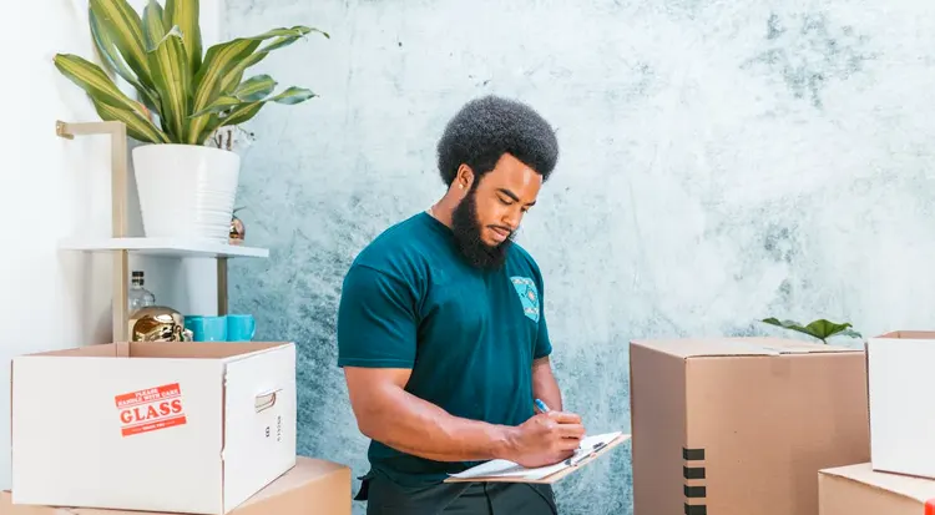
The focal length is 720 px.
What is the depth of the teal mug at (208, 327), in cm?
171.8
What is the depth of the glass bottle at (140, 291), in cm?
162.1
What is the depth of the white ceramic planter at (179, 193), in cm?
158.6
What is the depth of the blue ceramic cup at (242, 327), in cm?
180.4
